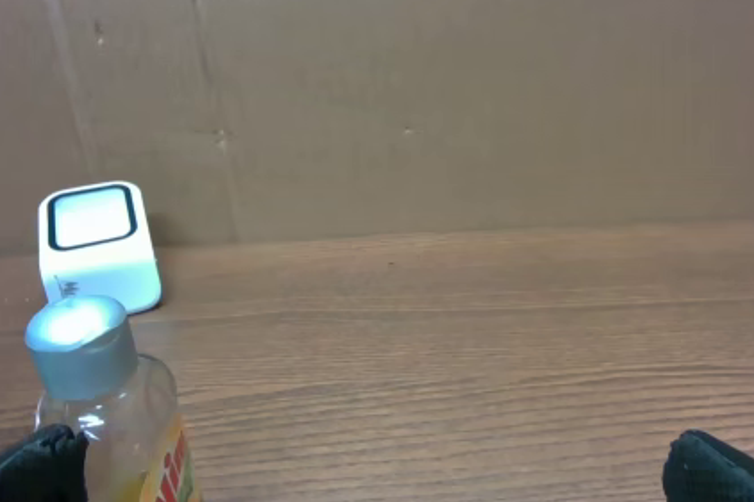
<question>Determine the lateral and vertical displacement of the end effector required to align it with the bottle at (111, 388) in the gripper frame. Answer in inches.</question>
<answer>4 to the left, then 2 down</answer>
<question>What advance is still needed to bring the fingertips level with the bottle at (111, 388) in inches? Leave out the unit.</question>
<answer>3</answer>
